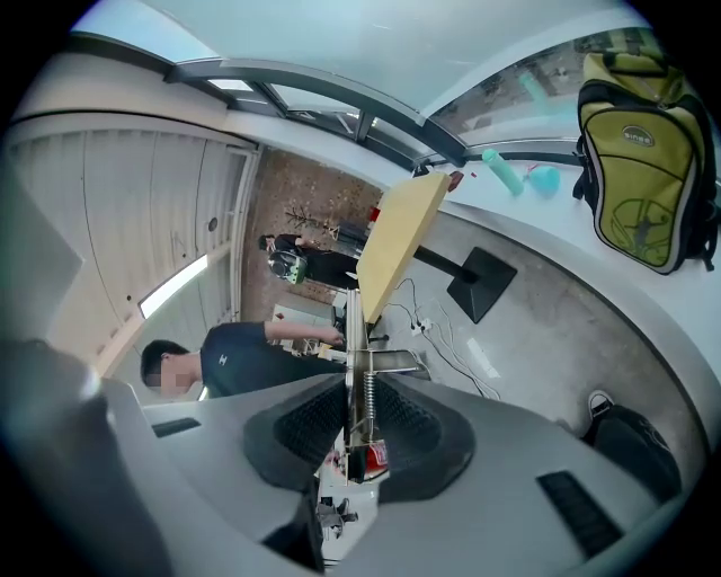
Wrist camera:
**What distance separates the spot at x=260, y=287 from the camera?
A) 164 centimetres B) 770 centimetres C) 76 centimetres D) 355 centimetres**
D) 355 centimetres

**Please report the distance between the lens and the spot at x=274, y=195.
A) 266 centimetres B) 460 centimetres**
A) 266 centimetres

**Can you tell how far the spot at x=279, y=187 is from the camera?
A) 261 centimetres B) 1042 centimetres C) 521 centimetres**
A) 261 centimetres

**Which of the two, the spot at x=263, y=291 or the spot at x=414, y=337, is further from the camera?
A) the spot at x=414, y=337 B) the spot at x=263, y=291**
B) the spot at x=263, y=291

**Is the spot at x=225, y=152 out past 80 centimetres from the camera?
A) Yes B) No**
A) Yes

